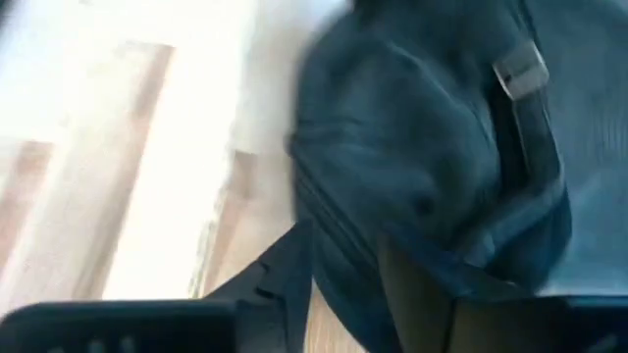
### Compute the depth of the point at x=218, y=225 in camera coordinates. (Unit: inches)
About 6.2 in

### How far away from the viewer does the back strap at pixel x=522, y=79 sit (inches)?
About 6.6 in

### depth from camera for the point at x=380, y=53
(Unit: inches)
About 6.7 in

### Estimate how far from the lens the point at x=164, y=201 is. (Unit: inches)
About 6.2 in

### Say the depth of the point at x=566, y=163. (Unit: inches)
About 6.7 in

